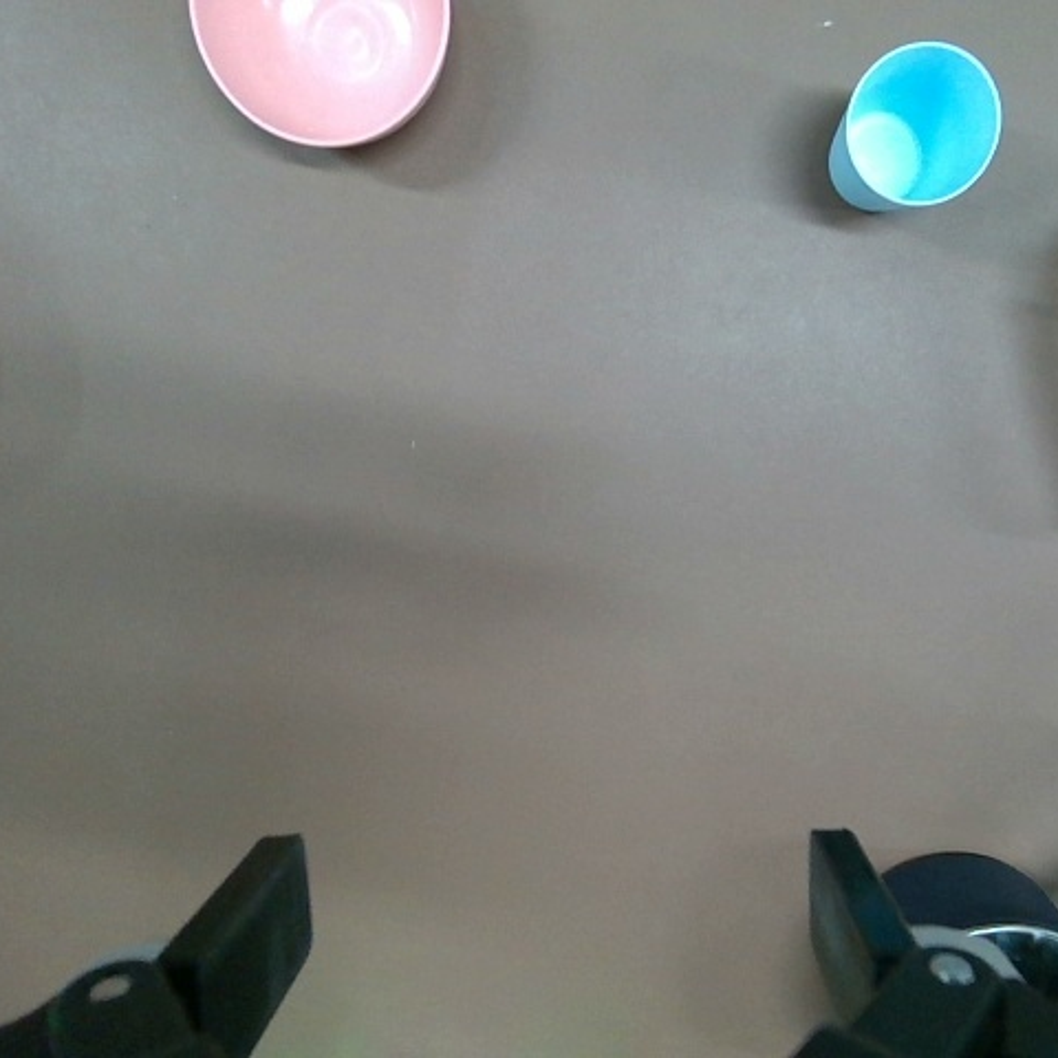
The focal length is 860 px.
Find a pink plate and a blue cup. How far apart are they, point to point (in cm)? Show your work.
Pink plate: at (320, 71), depth ≈ 47.7 cm
Blue cup: at (918, 131), depth ≈ 48.5 cm
Offset across the image ≈ 34.1 cm
Depth offset = 48.5 − 47.7 = 0.8 cm
Total distance = √(offset across the image² + depth offset²) = √(34.1² + 0.8²) = 34.1 cm
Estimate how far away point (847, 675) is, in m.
0.561
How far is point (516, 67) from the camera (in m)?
0.490
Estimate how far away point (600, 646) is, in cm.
55.7
